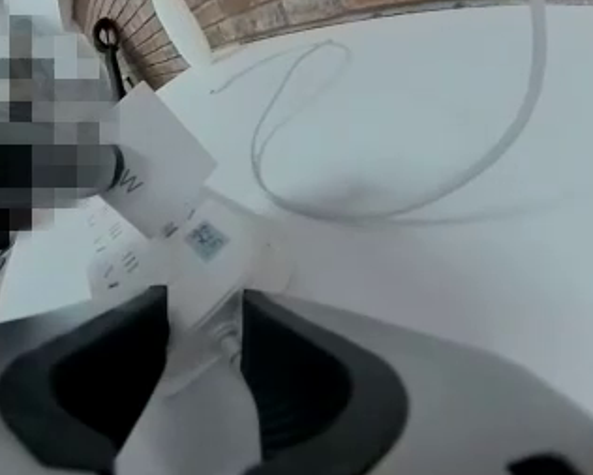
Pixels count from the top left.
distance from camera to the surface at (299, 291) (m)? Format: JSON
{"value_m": 0.140}
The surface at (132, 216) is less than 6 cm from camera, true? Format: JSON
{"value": false}
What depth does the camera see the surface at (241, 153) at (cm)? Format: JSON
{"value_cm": 24.3}
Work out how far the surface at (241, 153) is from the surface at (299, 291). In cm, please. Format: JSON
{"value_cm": 15.2}
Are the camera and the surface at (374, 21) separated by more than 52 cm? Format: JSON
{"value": false}
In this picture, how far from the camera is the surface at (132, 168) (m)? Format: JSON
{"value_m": 0.111}
